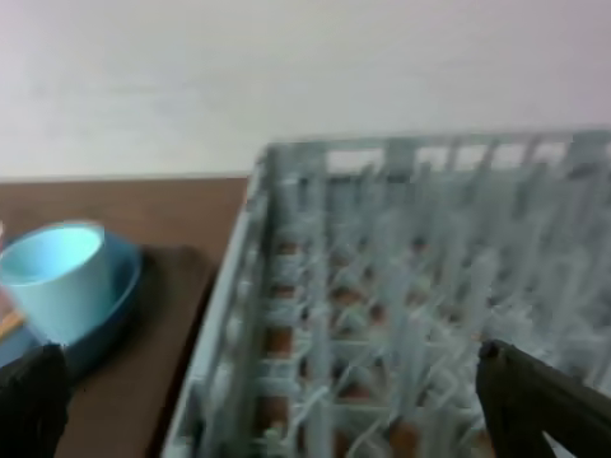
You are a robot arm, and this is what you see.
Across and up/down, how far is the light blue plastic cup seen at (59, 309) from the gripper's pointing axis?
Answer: left by 14.1 cm; down by 9.8 cm
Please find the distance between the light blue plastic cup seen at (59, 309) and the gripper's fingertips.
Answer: 23.5 cm
